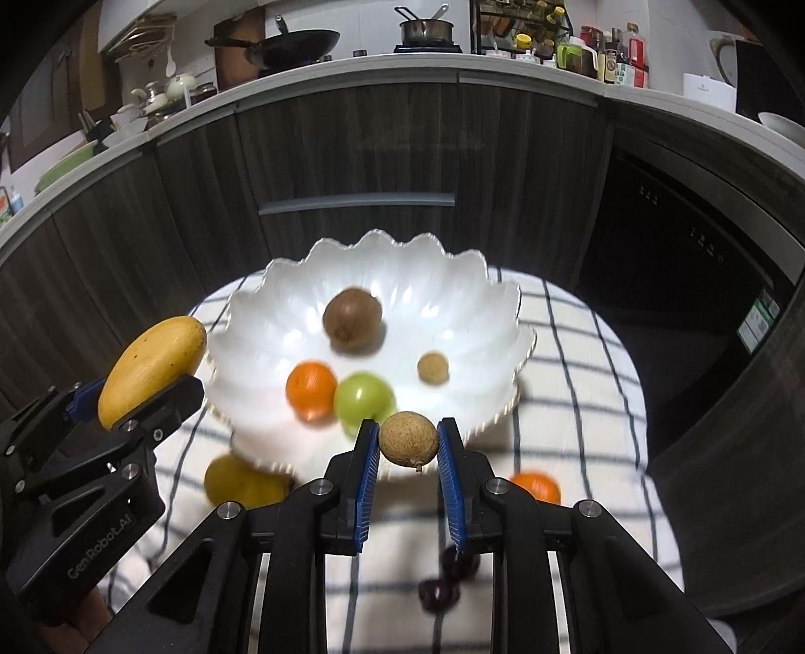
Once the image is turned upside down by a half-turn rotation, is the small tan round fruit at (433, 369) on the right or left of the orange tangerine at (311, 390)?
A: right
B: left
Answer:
B: left
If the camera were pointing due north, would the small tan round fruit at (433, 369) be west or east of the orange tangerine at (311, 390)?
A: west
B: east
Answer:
B: east
